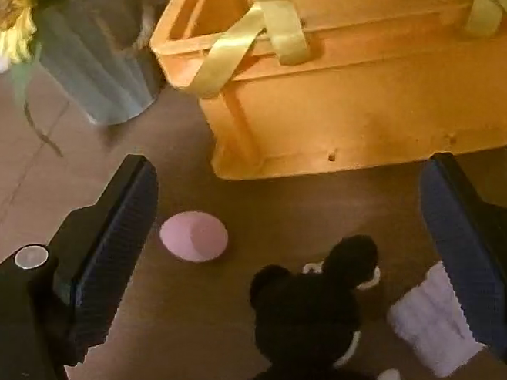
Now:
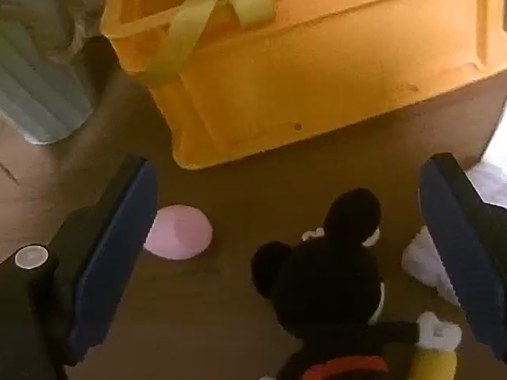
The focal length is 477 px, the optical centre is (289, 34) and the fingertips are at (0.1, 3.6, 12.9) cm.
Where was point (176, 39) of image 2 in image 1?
[214, 64]
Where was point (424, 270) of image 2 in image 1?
[405, 327]
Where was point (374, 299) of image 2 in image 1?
[345, 344]
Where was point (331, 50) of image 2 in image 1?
[372, 92]
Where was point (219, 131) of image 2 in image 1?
[257, 148]
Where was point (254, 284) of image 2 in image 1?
[249, 299]
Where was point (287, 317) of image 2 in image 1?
[262, 339]
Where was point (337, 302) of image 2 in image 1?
[310, 338]
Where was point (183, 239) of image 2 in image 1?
[197, 244]
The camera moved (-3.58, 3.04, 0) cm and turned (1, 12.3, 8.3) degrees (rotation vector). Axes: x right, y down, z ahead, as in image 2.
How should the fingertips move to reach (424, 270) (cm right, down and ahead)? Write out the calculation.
In image 1: (405, 327)
Lens distortion: too large to triangulate
Depth ≈ 23.0 cm
Right of the camera ≈ 7.4 cm
Down from the camera ≈ 12.9 cm
Offset = (right, down, depth) - fingertips = (7.4, 12.9, 23.0) - (0.1, 3.6, 12.9) = (7.3, 9.3, 10.1) cm
If I closed now, would that point be between the fingertips? no
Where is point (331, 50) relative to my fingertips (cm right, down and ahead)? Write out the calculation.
In image 1: (372, 92)
Lens distortion: small
With the camera's turn undone = (372, 92) rotated by (-1, -12.3, -8.3) degrees = (277, 94)
Disparity in x = 277 - 331 = -54 px
Pixels from centre = 277 - 289 = -12 px
Depth = (focal length * move right - pixels from centre * move ahead) / disparity = (477 * (-3.58) - (-12) * 0) / (-54) = (-1707.66 - 0) / (-54) = -1707.66 / (-54) = 31.6 cm
Right of the camera = (x - centre x) * depth / focal length = (331 - 289) * 31.6 / 477 = 2.8 cm
Down from the camera = (y - centre y) * depth / focal length = (50 - 34) * 31.6 / 477 = 1.1 cm
Offset = (right, down, depth) - fingertips = (2.8, 1.1, 31.6) - (0.1, 3.6, 12.9) = (2.7, -2.5, 18.7) cm
If I closed now, would that point be between the fingertips? no
